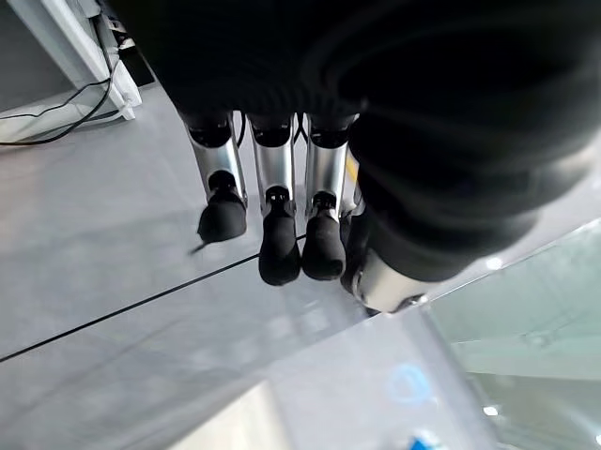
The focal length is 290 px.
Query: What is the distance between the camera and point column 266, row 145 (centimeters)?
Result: 12.8 centimeters or so.
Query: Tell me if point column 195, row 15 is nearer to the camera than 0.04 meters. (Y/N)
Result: N
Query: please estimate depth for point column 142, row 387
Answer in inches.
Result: 17.8 inches, roughly.
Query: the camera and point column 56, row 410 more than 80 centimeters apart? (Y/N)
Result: N
